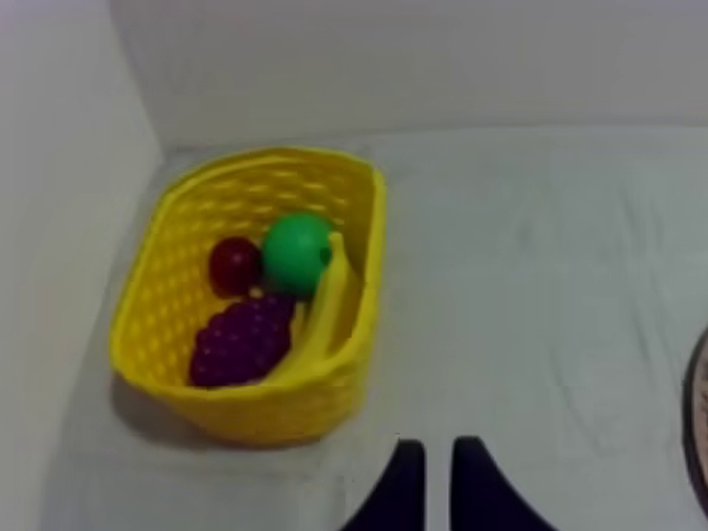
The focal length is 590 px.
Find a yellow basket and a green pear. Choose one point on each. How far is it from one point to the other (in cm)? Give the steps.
Yellow basket: pixel (144, 302), depth ≈ 39.9 cm
Green pear: pixel (298, 252), depth ≈ 46.3 cm
Difference in the image plane ≈ 11.3 cm
Depth difference = 46.3 - 39.9 = 6.4 cm
Straight-line distance = √(difference in the image plane² + depth difference²) = √(11.3² + 6.4²) = 13.0 cm
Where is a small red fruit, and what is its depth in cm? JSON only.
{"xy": [234, 264], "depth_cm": 47.5}
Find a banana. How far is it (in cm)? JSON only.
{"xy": [329, 302], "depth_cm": 43.7}
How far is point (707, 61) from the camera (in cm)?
56.4
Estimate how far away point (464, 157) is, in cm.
60.7
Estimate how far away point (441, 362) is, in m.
0.46
